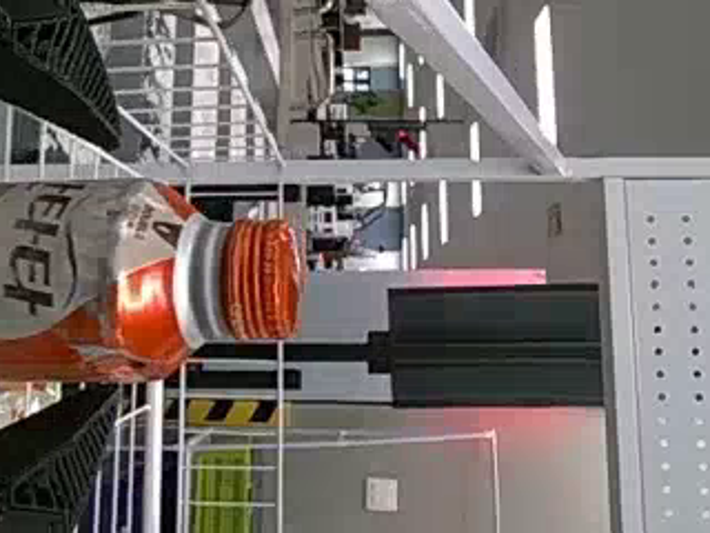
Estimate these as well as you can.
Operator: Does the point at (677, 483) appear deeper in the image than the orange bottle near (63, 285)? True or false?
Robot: True
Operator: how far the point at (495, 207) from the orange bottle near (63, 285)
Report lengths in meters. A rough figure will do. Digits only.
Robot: 5.59
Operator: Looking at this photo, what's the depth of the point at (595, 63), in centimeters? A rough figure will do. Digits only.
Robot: 342
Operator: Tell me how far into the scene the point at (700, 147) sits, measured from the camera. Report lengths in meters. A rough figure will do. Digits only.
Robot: 2.45
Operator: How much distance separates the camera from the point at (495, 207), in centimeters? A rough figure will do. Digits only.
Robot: 543
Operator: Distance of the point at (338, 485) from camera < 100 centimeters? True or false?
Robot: False
